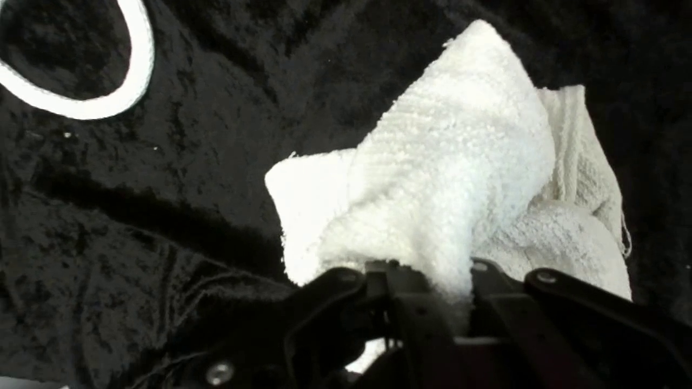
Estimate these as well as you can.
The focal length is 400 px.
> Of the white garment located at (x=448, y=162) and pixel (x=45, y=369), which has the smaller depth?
The white garment located at (x=448, y=162).
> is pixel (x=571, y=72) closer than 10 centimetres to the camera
No.
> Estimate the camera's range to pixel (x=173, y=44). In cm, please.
26.3 centimetres.
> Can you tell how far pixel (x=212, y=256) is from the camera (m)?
0.288 metres.
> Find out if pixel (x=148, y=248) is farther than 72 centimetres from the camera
No.
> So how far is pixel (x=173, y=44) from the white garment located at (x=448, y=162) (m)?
0.216 metres.
